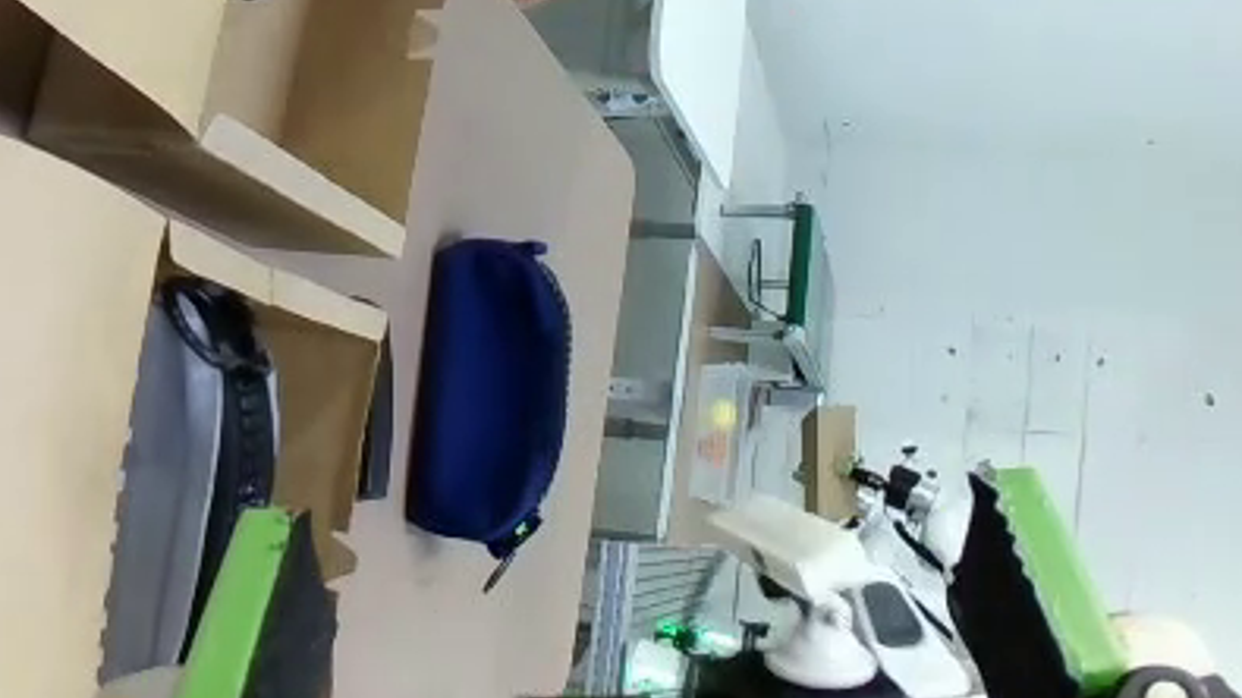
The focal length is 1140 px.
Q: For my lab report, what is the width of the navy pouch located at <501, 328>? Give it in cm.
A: 10.9 cm.
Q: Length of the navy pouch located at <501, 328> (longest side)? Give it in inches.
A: 8.3 in.
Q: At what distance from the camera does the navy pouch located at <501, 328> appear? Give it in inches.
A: 32.6 in.
